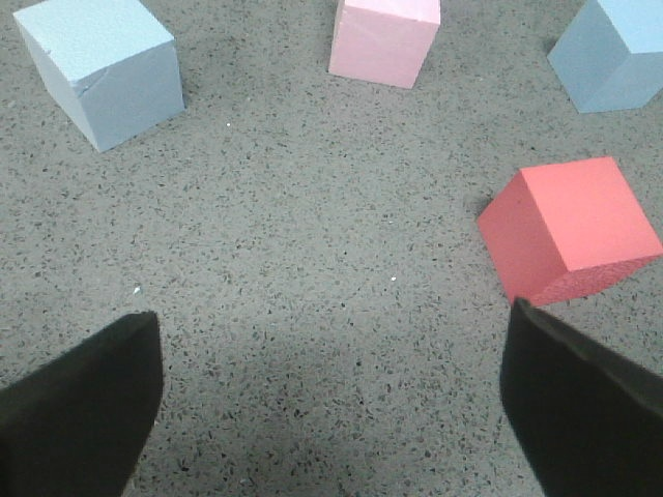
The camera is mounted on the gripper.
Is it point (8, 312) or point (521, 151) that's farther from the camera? point (521, 151)
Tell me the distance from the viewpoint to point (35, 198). 28.6 centimeters
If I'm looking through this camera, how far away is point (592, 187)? 27.8 centimeters
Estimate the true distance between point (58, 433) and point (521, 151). 34.8 centimeters
